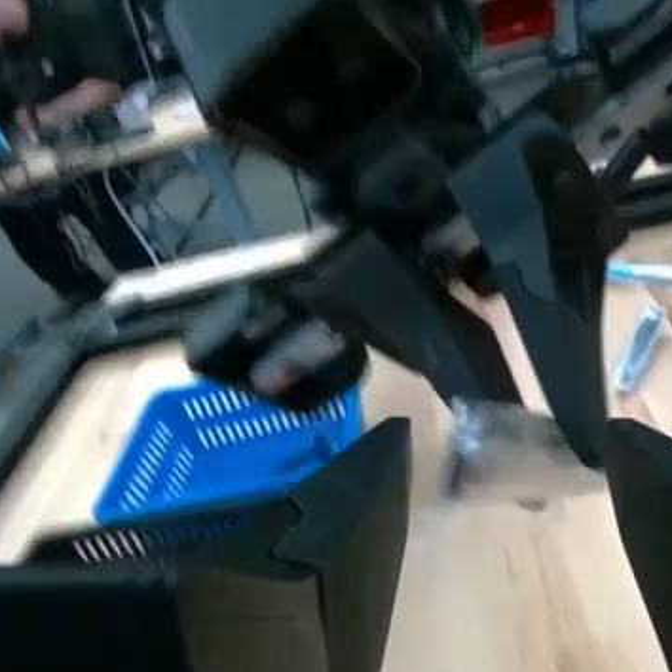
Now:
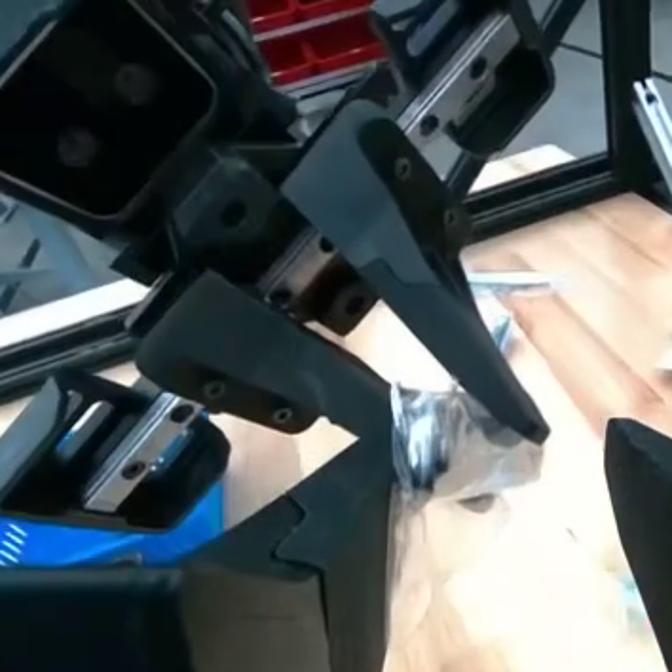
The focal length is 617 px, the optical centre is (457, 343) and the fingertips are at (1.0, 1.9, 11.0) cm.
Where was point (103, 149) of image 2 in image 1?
[317, 115]
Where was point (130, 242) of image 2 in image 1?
[326, 188]
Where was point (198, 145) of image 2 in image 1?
[392, 122]
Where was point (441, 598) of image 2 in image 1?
[561, 585]
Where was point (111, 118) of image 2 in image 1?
[329, 93]
